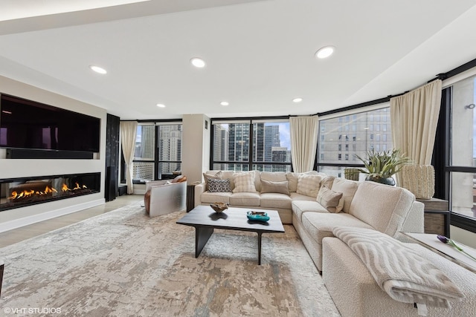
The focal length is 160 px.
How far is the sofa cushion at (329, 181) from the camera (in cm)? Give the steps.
Edge pixels: (330, 175), (326, 187)
True size ≈ 23.2 cm
Size in pixels = sqrt((330 - 326)^2 + (187 - 175)^2) = 13 px
Distance from the camera = focal length * true size / size in pixels = 160 * 23.2 / 13 = 285.5 cm
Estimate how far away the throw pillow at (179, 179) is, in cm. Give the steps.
Edge pixels: (171, 181), (186, 177)
True size ≈ 36.7 cm
Size in pixels = sqrt((186 - 171)^2 + (181 - 177)^2) = 16 px
Distance from the camera = focal length * true size / size in pixels = 160 * 36.7 / 16 = 367.0 cm
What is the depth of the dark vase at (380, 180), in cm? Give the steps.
Edge pixels: (366, 177), (395, 182)
True size ≈ 39.0 cm
Size in pixels = sqrt((395 - 366)^2 + (182 - 177)^2) = 29 px
Distance from the camera = focal length * true size / size in pixels = 160 * 39.0 / 29 = 215.2 cm
